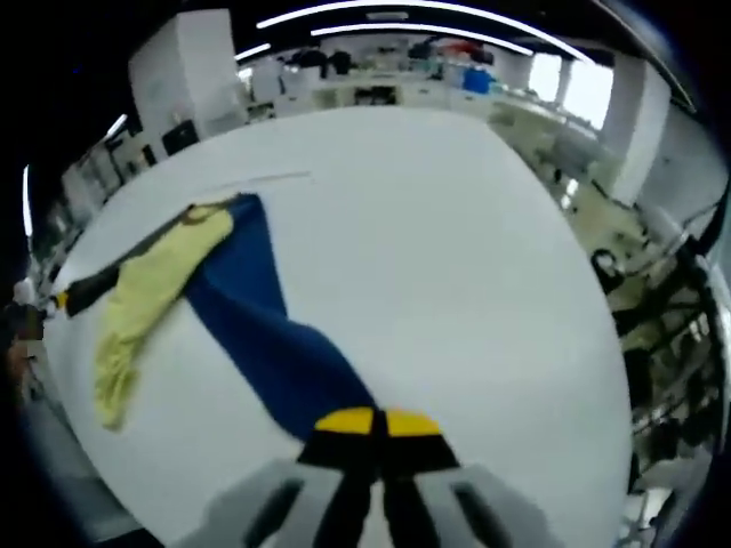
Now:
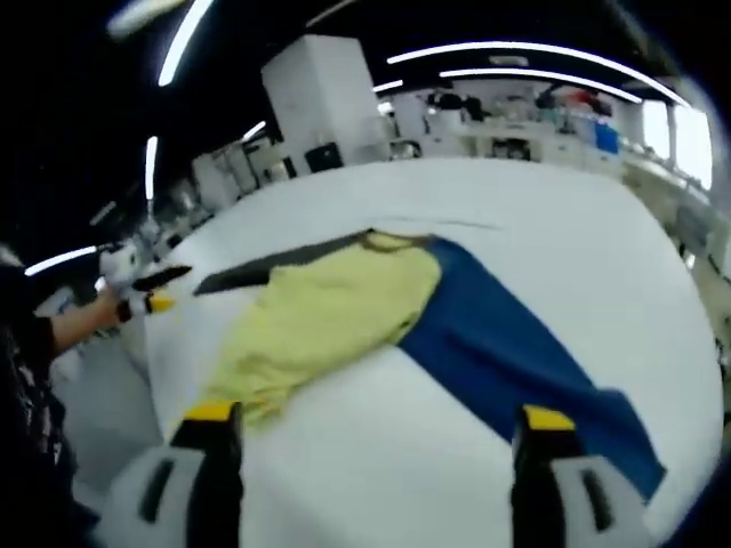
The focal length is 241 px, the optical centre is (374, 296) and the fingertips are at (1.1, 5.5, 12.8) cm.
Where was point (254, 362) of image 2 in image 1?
[109, 344]
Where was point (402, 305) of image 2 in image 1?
[189, 265]
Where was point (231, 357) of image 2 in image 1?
[97, 348]
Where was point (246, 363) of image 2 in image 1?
[105, 349]
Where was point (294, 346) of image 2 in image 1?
[126, 324]
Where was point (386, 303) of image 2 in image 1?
[180, 267]
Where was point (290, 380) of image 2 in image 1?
[127, 350]
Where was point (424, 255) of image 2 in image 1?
[224, 215]
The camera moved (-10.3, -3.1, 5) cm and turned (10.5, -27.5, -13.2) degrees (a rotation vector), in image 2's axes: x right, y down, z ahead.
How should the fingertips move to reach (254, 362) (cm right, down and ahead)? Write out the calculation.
In image 1: (109, 344)
Lens distortion: too large to triangulate
Depth by eye ≈ 22.8 cm
Right of the camera ≈ -12.8 cm
Down from the camera ≈ 7.1 cm
From the fingertips = (right, down, depth) − fingertips = (-12.8, 7.1, 22.8) − (1.1, 5.5, 12.8) = (-13.9, 1.6, 10.0) cm
Is that point where the fingertips would close? no
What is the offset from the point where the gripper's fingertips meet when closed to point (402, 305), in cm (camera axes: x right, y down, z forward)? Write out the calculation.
In image 1: (189, 265)
Lens distortion: too large to triangulate
Depth by eye ≈ 26.4 cm
Right of the camera = (x − centre x) × depth / focal length = (402 − 374) × 26.4 / 241 = 3.1 cm
Down from the camera = (y − centre y) × depth / focal length = (305 − 296) × 26.4 / 241 = 1.0 cm
From the fingertips = (right, down, depth) − fingertips = (3.1, 1.0, 26.4) − (1.1, 5.5, 12.8) = (2.0, -4.5, 13.6) cm
Is that point where the fingertips would close? no
